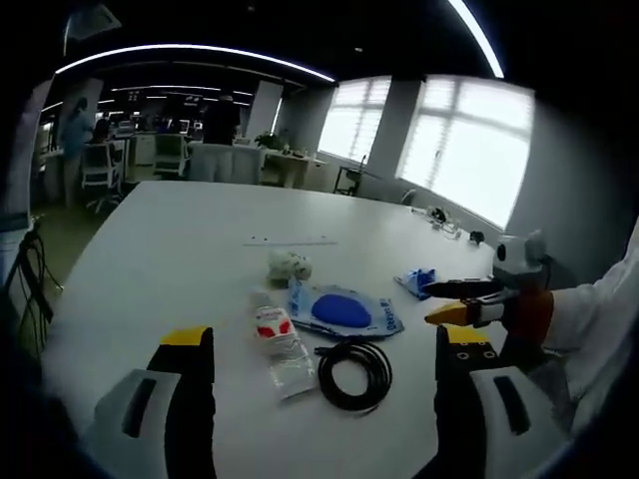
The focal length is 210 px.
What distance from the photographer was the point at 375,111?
3176mm

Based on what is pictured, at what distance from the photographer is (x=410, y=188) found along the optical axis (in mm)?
2679

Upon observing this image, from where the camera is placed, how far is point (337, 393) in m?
0.213

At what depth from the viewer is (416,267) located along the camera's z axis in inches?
25.69

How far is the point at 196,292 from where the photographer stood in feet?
1.024

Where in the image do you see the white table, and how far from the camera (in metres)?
(150,249), 0.354 metres

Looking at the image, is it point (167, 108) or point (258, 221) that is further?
point (167, 108)

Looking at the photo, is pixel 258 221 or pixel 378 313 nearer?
pixel 378 313

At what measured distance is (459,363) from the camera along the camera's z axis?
6.4 cm

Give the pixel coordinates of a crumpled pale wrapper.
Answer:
(289,266)

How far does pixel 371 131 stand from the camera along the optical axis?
3.288 metres

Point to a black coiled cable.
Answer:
(355, 371)

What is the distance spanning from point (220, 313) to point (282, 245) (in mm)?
283

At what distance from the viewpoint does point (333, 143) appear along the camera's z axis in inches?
163.72

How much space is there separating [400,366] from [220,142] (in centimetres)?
276.5

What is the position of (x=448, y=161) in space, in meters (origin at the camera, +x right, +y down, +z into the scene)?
(1.557, -0.950, 2.199)

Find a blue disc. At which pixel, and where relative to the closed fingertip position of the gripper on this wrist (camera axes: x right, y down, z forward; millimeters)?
[342,309], offset (35, 84, 245)

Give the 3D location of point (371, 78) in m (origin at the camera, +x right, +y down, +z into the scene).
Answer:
(0.909, -3.074, 3.168)

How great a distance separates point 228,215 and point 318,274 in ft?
1.227

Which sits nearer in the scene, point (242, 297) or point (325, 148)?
point (242, 297)

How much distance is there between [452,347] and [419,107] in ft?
10.957
